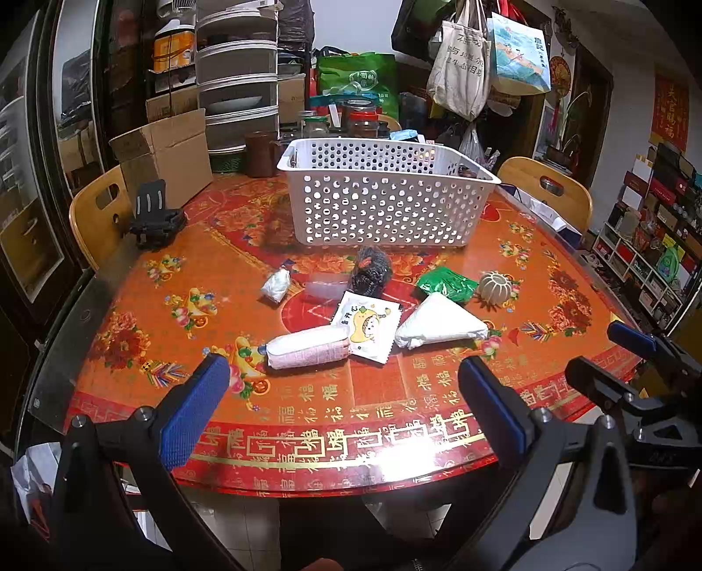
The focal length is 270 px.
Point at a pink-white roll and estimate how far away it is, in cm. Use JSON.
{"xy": [307, 347], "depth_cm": 22.8}
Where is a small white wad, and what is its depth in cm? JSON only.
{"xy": [277, 286], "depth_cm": 29.3}
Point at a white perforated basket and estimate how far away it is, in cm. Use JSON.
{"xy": [386, 207], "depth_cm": 33.3}
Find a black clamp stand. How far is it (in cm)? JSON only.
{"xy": [154, 215], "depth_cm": 37.1}
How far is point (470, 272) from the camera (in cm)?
36.3
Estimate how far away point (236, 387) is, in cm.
22.1
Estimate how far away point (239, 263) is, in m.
0.36
